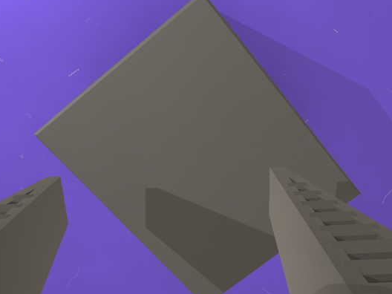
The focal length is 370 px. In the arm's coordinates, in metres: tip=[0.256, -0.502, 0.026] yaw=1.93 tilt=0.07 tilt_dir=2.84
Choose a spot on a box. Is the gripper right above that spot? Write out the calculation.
Box: pixel (192, 149)
Where the gripper would land: (168, 166)
Offset right in the image ≈ 0.007 m
Offset up in the image ≈ 0.006 m
Image right, in the arm's axes = (cos(yaw), sin(yaw)) = (cos(1.93), sin(1.93)) = (-0.352, 0.936)
Image up, in the arm's axes = (-sin(yaw), cos(yaw)) = (-0.936, -0.352)
Move = offset right × image right + offset up × image up = 0.007 × (-0.352, 0.936) + 0.006 × (-0.936, -0.352) = (-0.008, 0.004) m
New position = tip + move = (0.256, -0.502) + (-0.008, 0.004) = (0.248, -0.498) m
Length of the move = √((-0.008)² + 0.004²) = 0.009 m
Lined up (within 0.02 m)? 0.009 < 0.02, so yes
